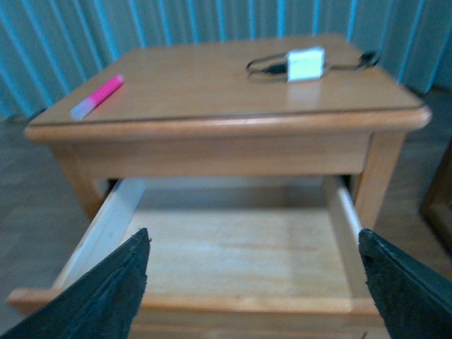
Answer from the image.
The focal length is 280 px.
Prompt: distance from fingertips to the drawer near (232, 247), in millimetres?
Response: 332 millimeters

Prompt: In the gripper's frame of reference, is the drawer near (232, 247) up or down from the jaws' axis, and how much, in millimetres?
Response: down 237 millimeters

